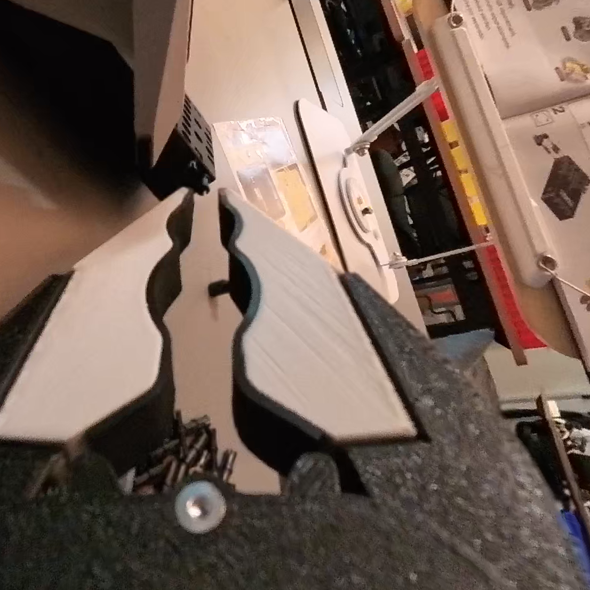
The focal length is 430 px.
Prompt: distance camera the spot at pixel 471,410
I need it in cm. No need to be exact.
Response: The camera is 8 centimetres from the spot at pixel 471,410.

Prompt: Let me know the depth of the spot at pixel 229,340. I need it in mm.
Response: Its depth is about 216 millimetres.

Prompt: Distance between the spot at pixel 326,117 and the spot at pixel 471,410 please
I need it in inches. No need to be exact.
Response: Close to 18 inches.

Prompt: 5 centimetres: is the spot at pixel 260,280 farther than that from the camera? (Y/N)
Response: Y

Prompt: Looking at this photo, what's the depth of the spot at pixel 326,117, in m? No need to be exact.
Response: The depth is 0.48 metres.

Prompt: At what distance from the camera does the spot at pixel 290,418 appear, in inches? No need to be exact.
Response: It's roughly 3 inches from the lens.

